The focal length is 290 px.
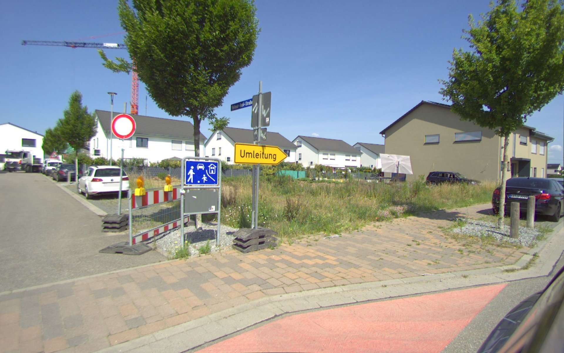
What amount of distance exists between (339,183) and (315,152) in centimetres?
3134

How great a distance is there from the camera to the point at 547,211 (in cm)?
965

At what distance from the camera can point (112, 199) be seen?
12658 millimetres

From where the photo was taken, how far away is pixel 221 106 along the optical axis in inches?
239

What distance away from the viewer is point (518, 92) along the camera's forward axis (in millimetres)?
7382

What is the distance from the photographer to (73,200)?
1235 centimetres

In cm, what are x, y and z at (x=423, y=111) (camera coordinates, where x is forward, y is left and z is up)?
(3127, -1554, 635)

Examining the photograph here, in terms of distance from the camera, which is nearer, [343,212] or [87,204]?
[343,212]

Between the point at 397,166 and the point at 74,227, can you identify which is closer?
the point at 74,227

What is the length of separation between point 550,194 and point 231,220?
10.5m

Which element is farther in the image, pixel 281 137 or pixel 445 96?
pixel 281 137

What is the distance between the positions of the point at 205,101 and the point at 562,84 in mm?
8524

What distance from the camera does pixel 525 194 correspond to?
10.1m

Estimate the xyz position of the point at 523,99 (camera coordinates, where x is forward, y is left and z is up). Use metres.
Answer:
(7.21, -6.07, 1.75)

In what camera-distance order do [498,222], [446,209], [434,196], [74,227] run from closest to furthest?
[74,227] → [498,222] → [446,209] → [434,196]

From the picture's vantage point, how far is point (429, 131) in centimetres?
3063

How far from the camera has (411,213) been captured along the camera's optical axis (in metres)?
9.76

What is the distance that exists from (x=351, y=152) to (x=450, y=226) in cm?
6096

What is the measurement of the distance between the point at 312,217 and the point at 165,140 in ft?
131

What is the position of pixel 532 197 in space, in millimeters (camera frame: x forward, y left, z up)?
(8215, -7161, -654)

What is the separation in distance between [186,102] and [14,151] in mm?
50423

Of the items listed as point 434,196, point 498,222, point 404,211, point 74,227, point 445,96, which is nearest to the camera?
point 74,227

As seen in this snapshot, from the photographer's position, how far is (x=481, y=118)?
27.3 ft
